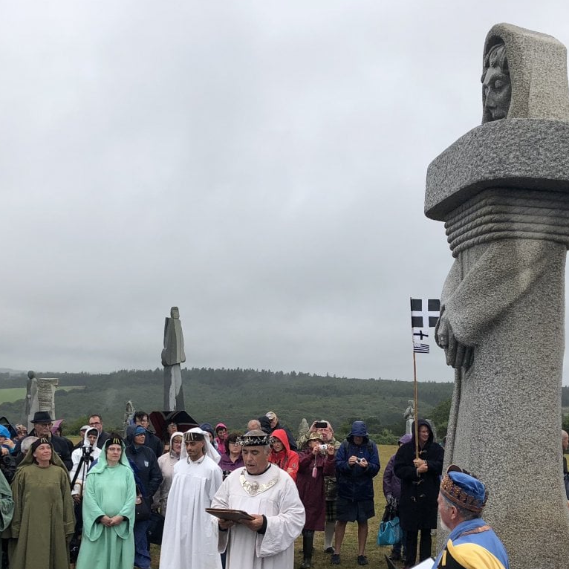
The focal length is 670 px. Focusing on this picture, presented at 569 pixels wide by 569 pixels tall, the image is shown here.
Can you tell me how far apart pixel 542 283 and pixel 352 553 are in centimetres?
609

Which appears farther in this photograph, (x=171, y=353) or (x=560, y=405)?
(x=171, y=353)

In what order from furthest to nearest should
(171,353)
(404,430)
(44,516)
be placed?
(404,430), (171,353), (44,516)

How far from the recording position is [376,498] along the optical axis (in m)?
15.1

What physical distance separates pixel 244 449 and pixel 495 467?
6.26ft

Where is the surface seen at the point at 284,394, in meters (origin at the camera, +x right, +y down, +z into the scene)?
(-0.02, 6.05, 37.15)

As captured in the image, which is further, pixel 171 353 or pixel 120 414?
pixel 120 414

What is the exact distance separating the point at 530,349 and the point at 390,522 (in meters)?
5.19

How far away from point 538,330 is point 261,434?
2.21 metres

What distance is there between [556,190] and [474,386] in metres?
1.43

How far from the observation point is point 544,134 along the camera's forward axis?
14.5 feet

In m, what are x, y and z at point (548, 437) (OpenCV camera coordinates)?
(1.72, 1.00, 4.40)

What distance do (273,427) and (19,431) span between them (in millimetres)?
6908

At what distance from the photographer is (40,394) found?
1961cm

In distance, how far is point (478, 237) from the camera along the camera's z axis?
15.2 ft

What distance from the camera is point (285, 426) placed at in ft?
34.4

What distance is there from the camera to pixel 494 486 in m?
4.32

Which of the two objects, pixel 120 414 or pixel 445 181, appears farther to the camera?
pixel 120 414

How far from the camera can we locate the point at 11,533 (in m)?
6.90

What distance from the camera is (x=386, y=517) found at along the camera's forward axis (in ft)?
29.7

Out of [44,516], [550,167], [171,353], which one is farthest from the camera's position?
[171,353]

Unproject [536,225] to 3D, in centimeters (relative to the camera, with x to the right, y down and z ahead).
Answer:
(169, -39, 450)

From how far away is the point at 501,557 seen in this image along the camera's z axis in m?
2.88
